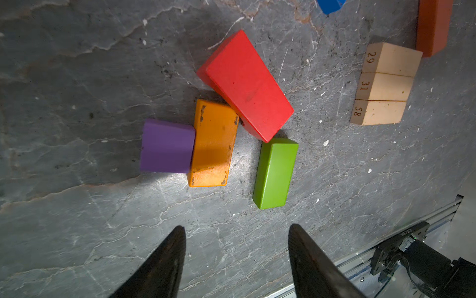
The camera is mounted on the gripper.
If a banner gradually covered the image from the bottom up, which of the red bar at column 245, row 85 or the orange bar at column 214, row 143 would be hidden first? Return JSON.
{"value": "the orange bar"}

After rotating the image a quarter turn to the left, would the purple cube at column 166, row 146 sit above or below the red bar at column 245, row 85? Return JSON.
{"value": "below"}

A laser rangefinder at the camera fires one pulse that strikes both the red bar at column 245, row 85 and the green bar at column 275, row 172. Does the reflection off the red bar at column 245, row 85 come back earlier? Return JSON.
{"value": "yes"}

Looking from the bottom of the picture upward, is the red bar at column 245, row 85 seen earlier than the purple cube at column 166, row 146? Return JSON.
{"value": "no"}

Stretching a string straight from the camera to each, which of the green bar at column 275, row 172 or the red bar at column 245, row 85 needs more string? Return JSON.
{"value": "the green bar"}

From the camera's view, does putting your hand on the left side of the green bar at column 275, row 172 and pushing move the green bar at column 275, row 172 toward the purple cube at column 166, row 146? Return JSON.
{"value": "no"}

